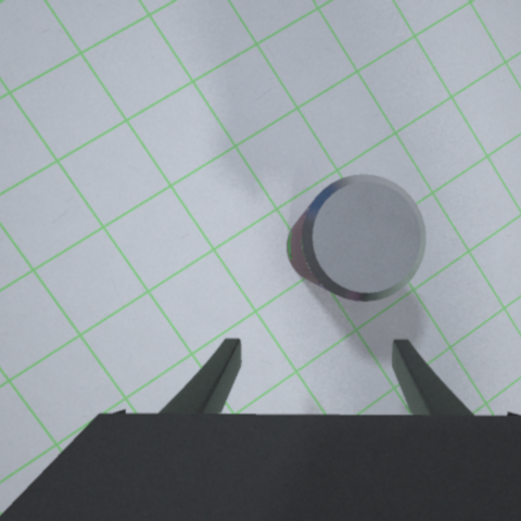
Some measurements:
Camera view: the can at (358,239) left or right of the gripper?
right
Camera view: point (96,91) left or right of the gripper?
left
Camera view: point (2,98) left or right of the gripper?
left
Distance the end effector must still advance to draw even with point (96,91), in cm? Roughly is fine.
16 centimetres
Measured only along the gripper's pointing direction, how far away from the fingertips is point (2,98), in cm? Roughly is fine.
15 centimetres
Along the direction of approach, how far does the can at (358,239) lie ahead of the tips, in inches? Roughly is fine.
1 inch
